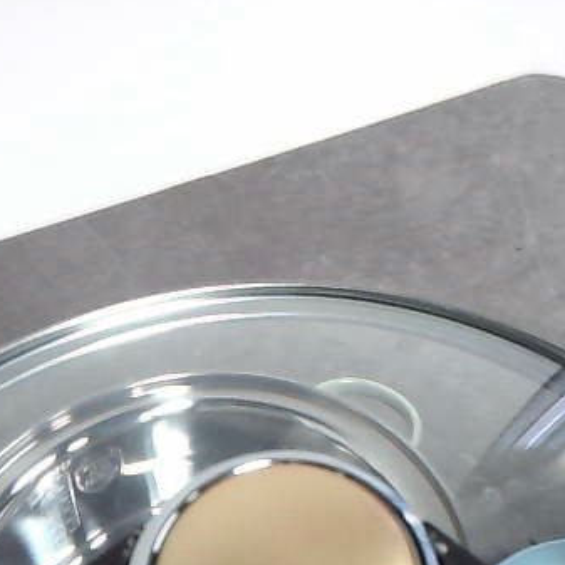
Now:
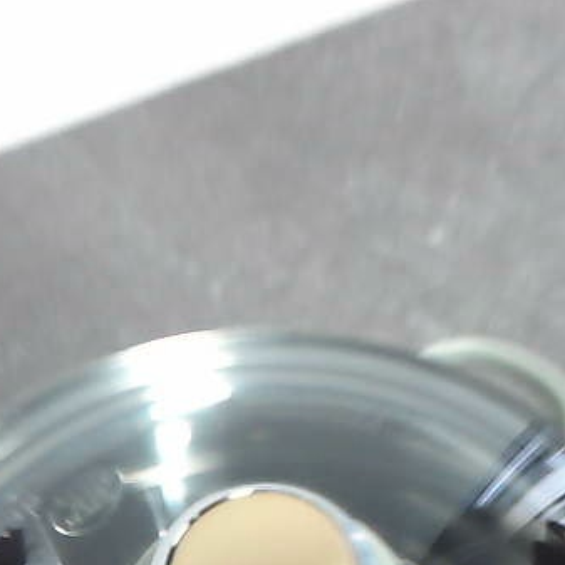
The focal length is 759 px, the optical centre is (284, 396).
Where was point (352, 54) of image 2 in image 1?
[317, 170]
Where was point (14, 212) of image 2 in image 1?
[43, 278]
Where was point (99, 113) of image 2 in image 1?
[114, 206]
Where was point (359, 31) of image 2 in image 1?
[324, 151]
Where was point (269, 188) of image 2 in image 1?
[241, 269]
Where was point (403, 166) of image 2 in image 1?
[347, 257]
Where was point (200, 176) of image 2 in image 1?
[189, 258]
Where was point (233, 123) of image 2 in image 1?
[219, 218]
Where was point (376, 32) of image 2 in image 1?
[337, 153]
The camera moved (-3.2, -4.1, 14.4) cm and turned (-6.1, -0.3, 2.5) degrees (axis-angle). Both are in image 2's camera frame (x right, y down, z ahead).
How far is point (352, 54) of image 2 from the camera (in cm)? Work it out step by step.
In image 1: (317, 170)
Lens distortion: small
With the camera's turn undone = (317, 170) rotated by (6.1, 0.3, -2.5) degrees = (310, 77)
Disparity in x = 310 - 352 = -42 px
Pixels from centre = 310 - 284 = 26 px
Depth = (focal length * move right - pixels from centre * move ahead) / disparity = (759 * (-3.2) - 26 * 14.4) / (-42) = (-2428.8 - 374.4) / (-42) = -2803.2 / (-42) = 66.7 cm
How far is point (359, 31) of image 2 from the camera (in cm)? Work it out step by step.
In image 1: (324, 151)
Lens distortion: small
With the camera's turn undone = (324, 151) rotated by (6.1, 0.3, -2.5) degrees = (317, 56)
Disparity in x = 317 - 359 = -42 px
Pixels from centre = 317 - 284 = 33 px
Depth = (focal length * move right - pixels from centre * move ahead) / disparity = (759 * (-3.2) - 33 * 14.4) / (-42) = (-2428.8 - 475.2) / (-42) = -2904 / (-42) = 69.1 cm
